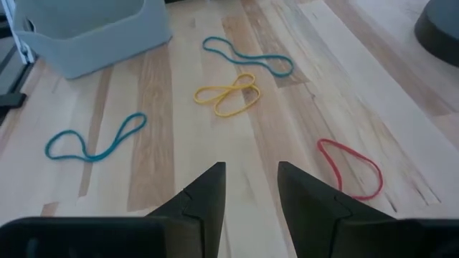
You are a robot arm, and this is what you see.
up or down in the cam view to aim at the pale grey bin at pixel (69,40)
up
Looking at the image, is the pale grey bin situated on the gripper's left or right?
left
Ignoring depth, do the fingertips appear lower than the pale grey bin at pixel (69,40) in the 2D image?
yes
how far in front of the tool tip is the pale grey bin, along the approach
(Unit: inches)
8.9
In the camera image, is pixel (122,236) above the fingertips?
no
